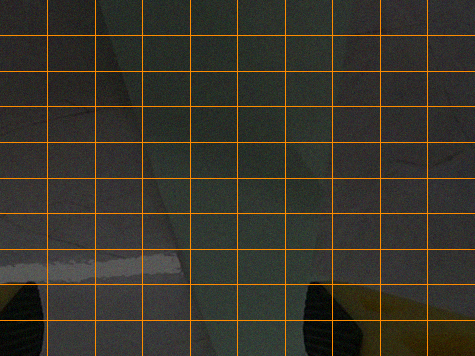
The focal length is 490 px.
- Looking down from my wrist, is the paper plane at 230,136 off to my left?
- No
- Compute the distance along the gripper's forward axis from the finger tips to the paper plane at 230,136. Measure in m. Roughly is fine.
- 0.07 m
